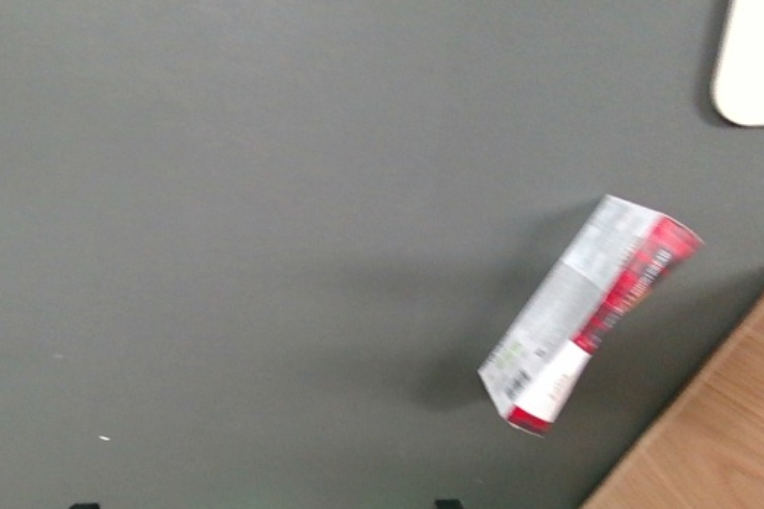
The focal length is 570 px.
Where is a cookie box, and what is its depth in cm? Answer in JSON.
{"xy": [586, 309], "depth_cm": 47.5}
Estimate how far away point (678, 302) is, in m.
0.562
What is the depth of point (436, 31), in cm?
48.3
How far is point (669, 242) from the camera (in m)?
0.439
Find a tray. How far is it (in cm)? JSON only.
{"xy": [742, 56], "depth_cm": 47.6}
